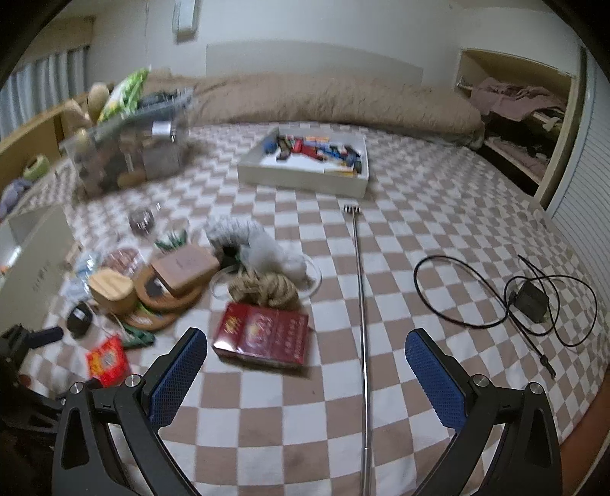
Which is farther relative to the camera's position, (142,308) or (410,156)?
(410,156)

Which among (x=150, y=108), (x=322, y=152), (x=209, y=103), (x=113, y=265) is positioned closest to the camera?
(x=113, y=265)

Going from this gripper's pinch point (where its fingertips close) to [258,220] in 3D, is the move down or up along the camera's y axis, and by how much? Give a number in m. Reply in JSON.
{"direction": "up", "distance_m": 0.106}

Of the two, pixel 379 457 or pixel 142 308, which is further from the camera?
pixel 142 308

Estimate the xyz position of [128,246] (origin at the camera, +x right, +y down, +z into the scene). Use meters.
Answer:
(-0.297, -0.026, 0.309)

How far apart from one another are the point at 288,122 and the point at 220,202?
23.80 inches

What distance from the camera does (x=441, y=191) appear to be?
516 mm

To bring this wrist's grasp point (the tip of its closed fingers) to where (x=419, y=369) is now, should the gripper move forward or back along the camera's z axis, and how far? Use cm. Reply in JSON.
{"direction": "back", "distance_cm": 4.0}

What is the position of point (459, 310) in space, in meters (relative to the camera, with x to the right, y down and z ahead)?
(0.210, 0.066, 0.272)

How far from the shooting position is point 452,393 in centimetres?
6.2

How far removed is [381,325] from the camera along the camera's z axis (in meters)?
0.256

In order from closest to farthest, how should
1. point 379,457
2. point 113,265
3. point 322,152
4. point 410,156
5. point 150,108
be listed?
point 379,457
point 113,265
point 150,108
point 322,152
point 410,156

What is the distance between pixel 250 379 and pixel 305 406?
0.058 metres

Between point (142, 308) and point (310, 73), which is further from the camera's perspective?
point (310, 73)

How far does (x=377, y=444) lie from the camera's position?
0.159m

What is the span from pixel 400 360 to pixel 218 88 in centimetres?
115.0

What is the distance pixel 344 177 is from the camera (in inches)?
16.66

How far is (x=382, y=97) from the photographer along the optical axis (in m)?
0.750

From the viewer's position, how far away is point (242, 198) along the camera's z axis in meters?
0.431

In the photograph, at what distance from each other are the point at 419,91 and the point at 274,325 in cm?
123.0

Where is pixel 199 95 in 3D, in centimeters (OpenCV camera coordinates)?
(-47.4, -73.4, 76.3)

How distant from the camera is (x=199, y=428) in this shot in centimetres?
15.9

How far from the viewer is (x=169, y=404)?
0.065 m

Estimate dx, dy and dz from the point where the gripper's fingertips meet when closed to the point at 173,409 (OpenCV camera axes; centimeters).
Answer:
(-5.3, 2.0, -6.2)

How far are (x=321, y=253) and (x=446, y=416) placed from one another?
28.6cm

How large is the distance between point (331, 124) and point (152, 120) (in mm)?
673

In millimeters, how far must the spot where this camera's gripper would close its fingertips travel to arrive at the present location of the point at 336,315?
140
